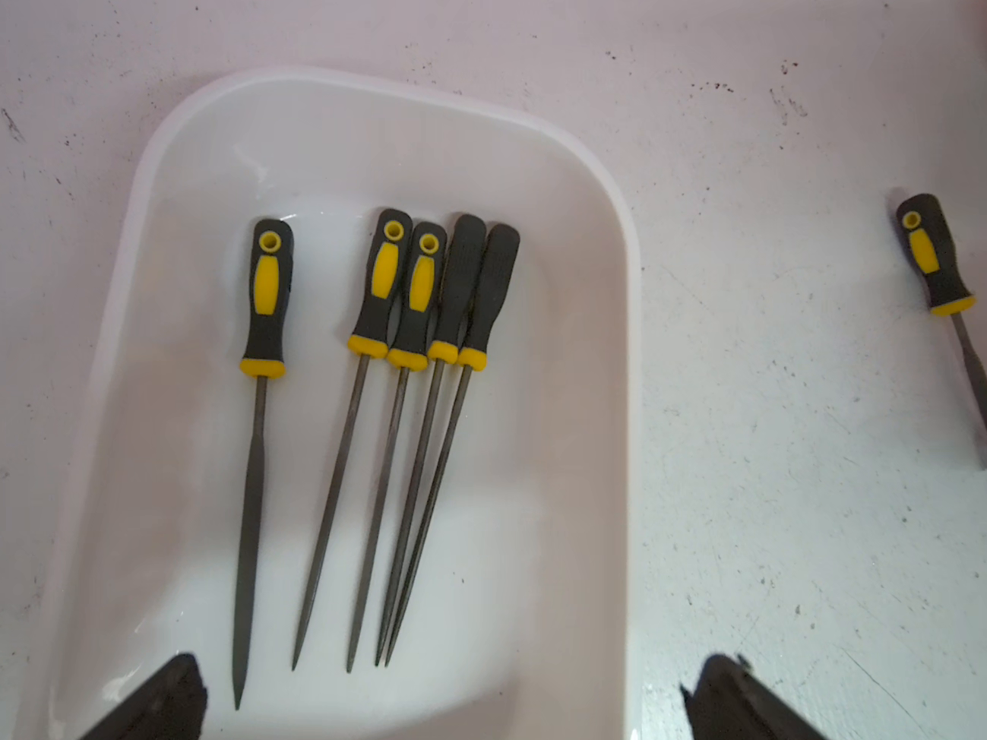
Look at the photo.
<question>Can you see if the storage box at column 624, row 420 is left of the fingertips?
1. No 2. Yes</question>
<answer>1</answer>
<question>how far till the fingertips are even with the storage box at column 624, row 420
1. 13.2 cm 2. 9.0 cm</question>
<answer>2</answer>
